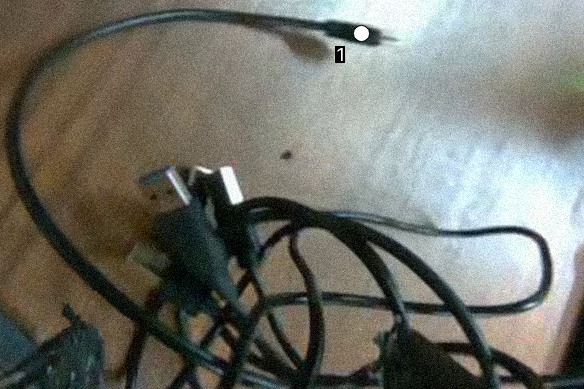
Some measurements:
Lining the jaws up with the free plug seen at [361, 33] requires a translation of 0.044 m to the right and 0.025 m up.
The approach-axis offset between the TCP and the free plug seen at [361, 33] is 0.149 m.
